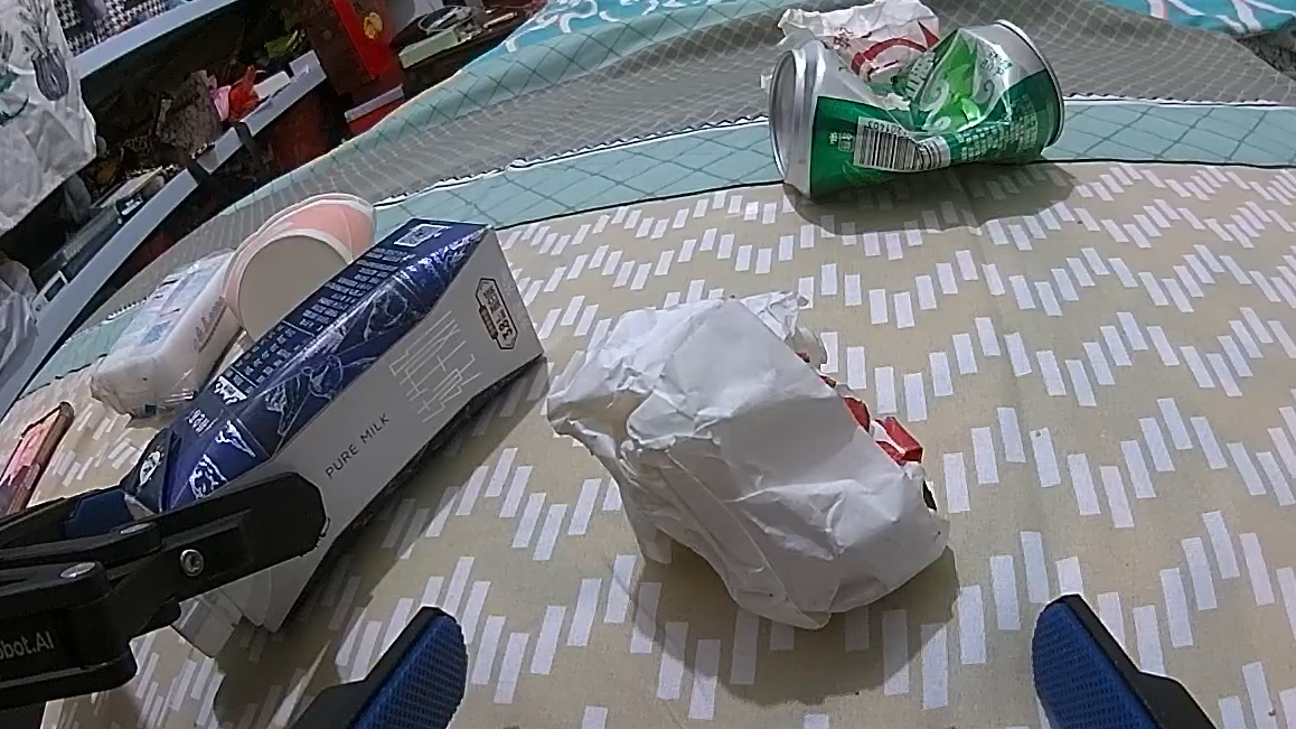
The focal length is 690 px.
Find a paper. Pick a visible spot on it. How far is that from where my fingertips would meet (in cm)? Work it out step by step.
Where the fingertips would meet: pixel (754, 619), depth ≈ 12.9 cm
Paper: pixel (732, 454), depth ≈ 10.0 cm
Ahead = object depth − fingertip depth = 10.0 − 12.9 = -2.9 cm
Right of the fingertips ≈ -0.3 cm
Down from the fingertips ≈ -3.3 cm
Distance = √(ahead² + right² + down²) = √((-2.9)² + (-0.3)² + (-3.3)²) = 4.4 cm
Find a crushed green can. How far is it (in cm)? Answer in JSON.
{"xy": [980, 100], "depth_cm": 21.3}
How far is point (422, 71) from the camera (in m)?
1.677
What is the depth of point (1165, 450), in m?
0.136
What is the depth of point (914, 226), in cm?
22.0
